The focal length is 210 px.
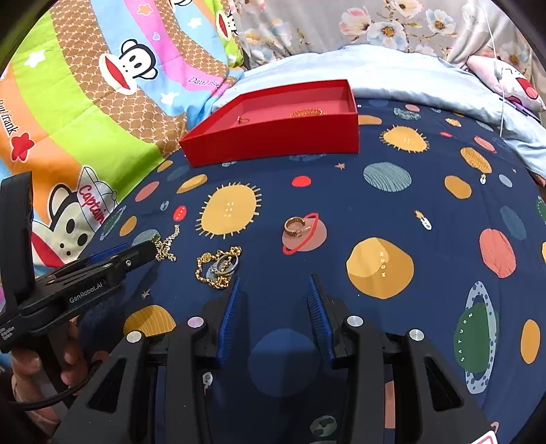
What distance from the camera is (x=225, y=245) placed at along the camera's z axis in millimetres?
177

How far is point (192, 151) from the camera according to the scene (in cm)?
27.1

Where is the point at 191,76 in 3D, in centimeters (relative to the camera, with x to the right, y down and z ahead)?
(-27.6, -50.9, 52.3)

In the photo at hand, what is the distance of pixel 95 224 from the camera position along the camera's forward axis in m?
0.29

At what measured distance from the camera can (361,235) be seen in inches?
5.83

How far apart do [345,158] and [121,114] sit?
0.49 meters

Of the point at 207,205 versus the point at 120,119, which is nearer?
the point at 207,205

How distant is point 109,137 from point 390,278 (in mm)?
503

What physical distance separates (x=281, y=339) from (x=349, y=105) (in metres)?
0.35

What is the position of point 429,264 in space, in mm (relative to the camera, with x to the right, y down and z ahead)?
(107, 24, 116)

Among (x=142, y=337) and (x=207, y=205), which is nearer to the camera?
(x=142, y=337)

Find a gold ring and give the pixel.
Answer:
(296,226)

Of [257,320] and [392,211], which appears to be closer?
[257,320]

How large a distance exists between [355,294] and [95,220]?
1.386 ft

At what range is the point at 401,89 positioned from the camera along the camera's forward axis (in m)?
0.30

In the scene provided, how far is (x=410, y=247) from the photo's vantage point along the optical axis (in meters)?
0.13

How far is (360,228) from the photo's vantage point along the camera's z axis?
152 millimetres

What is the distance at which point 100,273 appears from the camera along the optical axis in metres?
0.10
